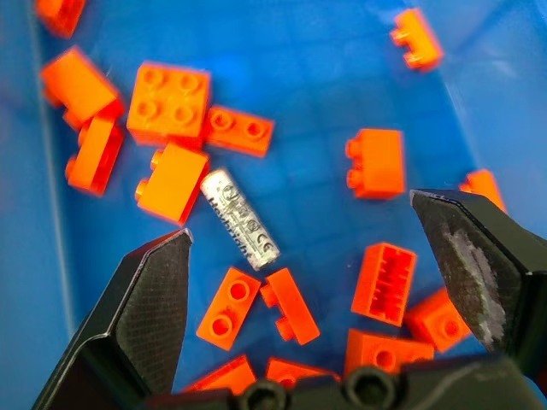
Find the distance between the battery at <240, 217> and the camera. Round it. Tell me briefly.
About 6 inches.
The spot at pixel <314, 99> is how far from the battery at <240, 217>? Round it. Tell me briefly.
About 3 inches, straight-line.
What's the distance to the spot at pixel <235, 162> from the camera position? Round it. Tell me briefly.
Around 6 inches.
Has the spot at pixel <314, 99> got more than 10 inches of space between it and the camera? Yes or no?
no
